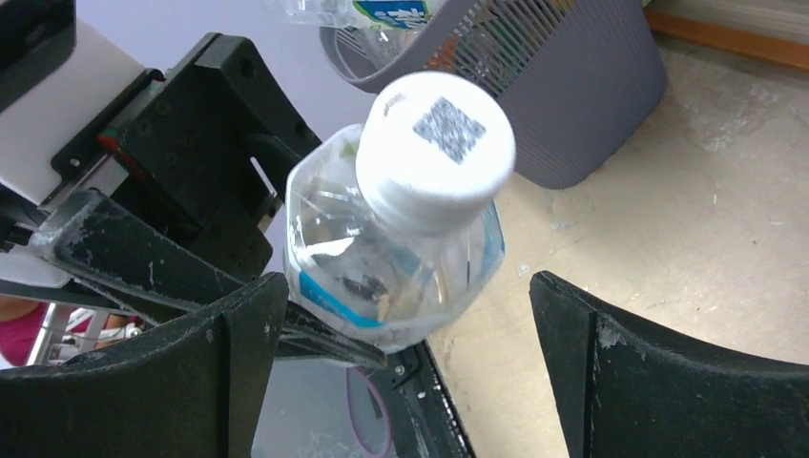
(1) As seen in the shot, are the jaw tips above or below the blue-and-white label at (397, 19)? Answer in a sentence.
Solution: The jaw tips appear below the blue-and-white label at (397, 19) in the shot.
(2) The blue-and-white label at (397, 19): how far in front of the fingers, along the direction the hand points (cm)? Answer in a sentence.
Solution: Along where the gripper points, the separation between its tips and the blue-and-white label at (397, 19) is 23.2 centimeters.
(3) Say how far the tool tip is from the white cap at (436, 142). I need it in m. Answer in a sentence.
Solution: From the fingertips, the distance to the white cap at (436, 142) comes to 0.063 meters.
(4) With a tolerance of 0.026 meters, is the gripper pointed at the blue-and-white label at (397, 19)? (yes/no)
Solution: yes
